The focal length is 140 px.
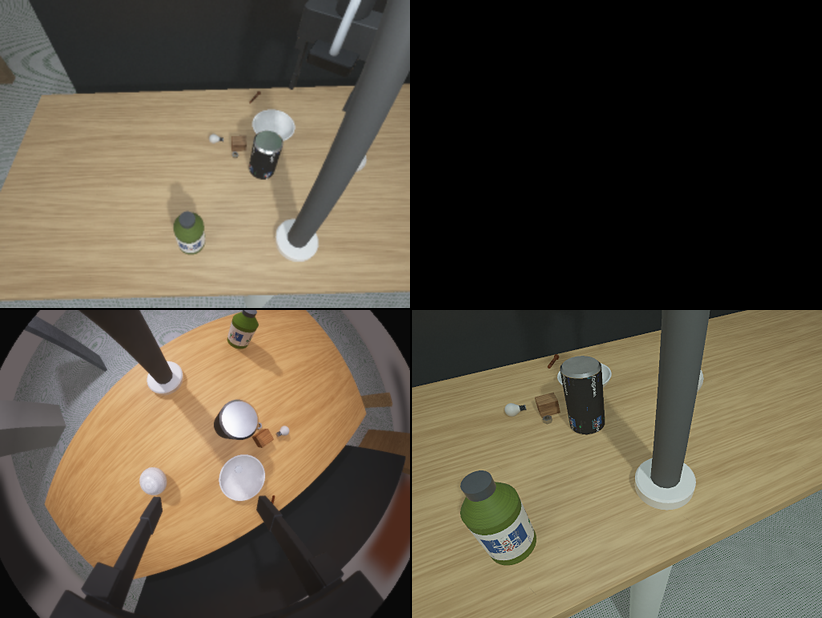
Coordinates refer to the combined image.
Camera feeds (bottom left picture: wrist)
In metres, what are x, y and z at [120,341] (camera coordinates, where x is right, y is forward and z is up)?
(-0.098, 0.097, 0.142)

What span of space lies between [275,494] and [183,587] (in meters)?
0.648

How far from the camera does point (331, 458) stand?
13.60 inches

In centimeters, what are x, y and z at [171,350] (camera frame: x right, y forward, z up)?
(-8.9, 28.2, 30.3)

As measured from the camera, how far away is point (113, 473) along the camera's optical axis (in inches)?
13.59

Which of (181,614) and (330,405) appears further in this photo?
(181,614)

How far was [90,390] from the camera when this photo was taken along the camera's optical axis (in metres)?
1.003

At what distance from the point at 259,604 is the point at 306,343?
35.53 inches

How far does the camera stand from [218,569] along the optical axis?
0.533 meters

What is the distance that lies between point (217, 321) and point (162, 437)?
39.1cm

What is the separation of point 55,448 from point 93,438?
6.100ft

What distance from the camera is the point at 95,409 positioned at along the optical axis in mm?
306

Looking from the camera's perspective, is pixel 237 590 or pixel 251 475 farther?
pixel 237 590

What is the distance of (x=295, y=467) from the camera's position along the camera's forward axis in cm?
34.9

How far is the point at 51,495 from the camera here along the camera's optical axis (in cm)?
36.3

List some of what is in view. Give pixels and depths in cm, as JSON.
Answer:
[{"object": "can", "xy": [236, 421], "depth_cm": 20.6}, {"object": "bowl", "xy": [243, 479], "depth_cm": 34.8}, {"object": "ball", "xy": [153, 481], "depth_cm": 28.4}, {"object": "bulb", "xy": [283, 431], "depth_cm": 30.8}, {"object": "block", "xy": [263, 438], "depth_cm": 30.2}, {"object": "bottle", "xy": [242, 329], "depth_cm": 19.7}]

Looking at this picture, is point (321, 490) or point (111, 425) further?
point (321, 490)

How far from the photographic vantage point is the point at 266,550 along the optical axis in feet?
1.568
